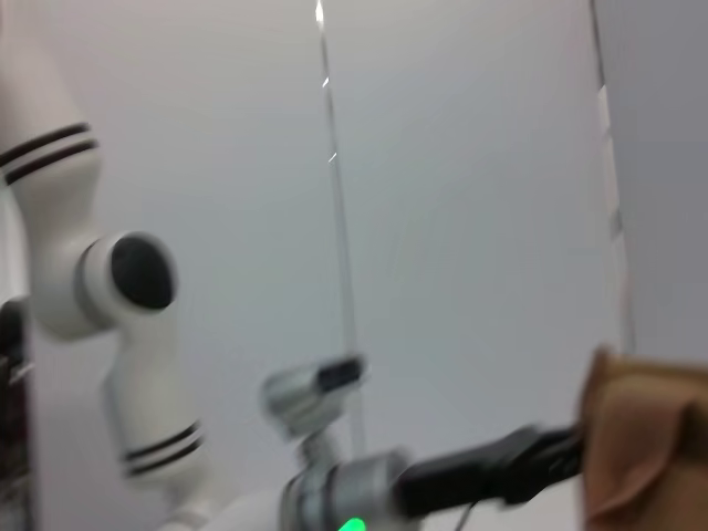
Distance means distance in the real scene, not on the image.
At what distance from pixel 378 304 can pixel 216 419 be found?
9.96 inches

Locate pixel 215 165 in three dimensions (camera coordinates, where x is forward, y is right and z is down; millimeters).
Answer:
(851, -186, -129)

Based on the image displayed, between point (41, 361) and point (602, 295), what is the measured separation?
0.739 m

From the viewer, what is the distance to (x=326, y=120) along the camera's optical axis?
2.888 ft

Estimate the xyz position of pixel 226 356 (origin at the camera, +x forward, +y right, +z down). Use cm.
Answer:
(84.4, -17.0, 11.3)

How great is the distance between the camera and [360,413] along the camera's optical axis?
2.897ft

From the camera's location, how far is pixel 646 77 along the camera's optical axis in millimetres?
856

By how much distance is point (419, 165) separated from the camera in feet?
2.966

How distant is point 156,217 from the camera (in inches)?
32.90

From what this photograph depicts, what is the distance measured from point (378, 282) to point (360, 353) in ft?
0.318

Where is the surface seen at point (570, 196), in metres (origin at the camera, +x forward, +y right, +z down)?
(0.945, 0.293, -0.099)

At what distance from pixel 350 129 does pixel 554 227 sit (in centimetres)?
31.7

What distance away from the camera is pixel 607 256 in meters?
0.955

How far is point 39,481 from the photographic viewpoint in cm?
79.9

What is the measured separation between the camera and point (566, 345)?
3.092 feet

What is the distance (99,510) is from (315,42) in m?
0.642

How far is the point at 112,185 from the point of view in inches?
32.59

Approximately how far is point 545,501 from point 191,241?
562mm
